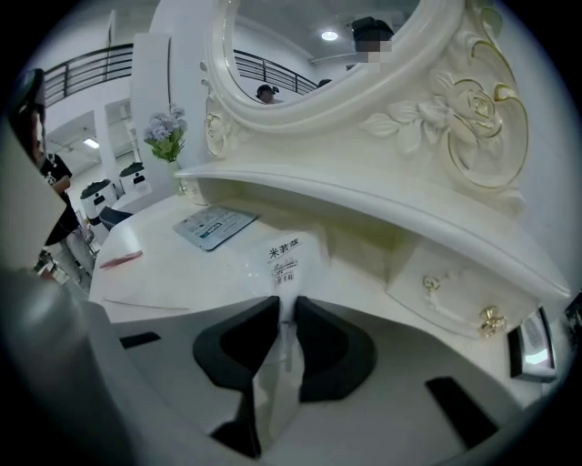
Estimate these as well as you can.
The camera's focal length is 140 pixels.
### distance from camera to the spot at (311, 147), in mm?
197 mm

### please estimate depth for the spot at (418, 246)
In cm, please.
7.7 cm

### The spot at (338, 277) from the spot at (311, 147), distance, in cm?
19.0 cm

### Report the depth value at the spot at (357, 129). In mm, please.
147 mm

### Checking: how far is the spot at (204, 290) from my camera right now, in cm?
12.1 cm

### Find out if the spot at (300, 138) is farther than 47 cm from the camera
no

